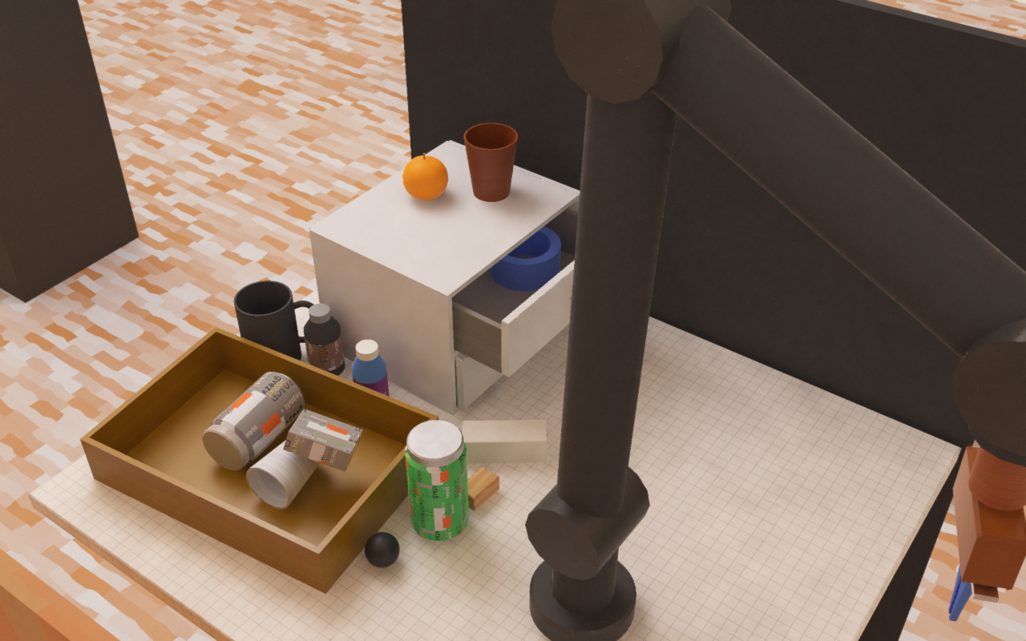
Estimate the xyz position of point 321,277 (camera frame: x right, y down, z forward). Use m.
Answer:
(-0.274, -0.062, 1.570)

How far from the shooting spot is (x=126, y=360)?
3043mm

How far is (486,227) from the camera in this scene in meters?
1.53

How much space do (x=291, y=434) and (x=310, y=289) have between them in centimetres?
197.5

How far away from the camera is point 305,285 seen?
3.31 metres

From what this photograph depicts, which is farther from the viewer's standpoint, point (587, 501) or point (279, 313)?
point (279, 313)

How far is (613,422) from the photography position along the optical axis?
1.05 m

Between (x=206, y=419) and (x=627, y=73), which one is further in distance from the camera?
(x=206, y=419)

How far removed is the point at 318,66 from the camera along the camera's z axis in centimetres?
444.4

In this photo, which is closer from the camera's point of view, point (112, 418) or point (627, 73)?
point (627, 73)

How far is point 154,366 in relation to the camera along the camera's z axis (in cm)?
302.2

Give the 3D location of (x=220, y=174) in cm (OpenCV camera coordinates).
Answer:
(-101.8, -50.9, 380.2)

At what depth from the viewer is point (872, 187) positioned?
756 mm

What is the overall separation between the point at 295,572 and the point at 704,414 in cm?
60.6

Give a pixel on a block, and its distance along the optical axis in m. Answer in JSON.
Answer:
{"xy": [506, 441], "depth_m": 1.451}

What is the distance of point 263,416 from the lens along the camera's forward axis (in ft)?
4.76

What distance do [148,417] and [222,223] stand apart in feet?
7.10

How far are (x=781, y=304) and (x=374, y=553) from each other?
2.222 feet
